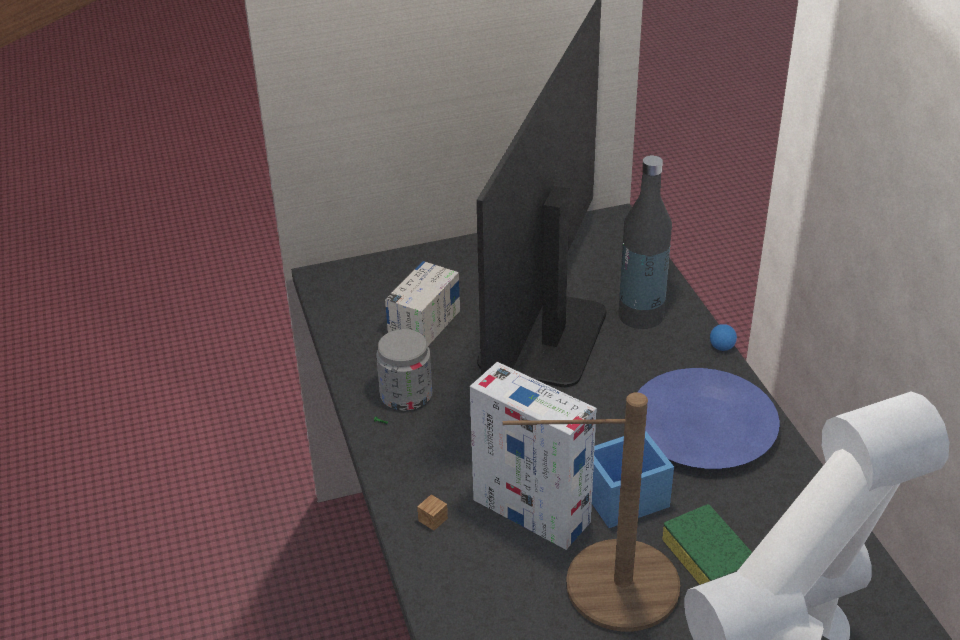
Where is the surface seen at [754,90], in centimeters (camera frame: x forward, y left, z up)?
(400.4, -86.6, 72.4)

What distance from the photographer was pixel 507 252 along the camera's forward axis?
1741mm

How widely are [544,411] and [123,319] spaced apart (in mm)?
1810

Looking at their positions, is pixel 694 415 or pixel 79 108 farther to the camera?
pixel 79 108

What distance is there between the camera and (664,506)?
70.23 inches

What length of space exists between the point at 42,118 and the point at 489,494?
2723 mm

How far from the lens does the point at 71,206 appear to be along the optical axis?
140.15 inches

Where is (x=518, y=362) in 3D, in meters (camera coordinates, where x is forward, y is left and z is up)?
(2.026, -0.061, -0.068)

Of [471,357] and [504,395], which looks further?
[471,357]

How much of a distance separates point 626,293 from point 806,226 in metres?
0.510

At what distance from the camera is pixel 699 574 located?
1669 mm

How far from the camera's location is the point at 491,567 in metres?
1.710

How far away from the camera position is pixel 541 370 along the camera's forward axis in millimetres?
2009

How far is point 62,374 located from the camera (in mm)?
2994

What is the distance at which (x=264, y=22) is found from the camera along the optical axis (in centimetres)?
198.8

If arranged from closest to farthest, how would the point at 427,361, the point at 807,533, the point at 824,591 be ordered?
the point at 807,533
the point at 824,591
the point at 427,361

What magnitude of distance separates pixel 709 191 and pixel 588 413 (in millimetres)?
2051

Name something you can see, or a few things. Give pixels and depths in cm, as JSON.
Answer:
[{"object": "box", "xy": [424, 301], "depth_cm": 203.7}, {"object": "jar", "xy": [404, 369], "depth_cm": 190.1}]
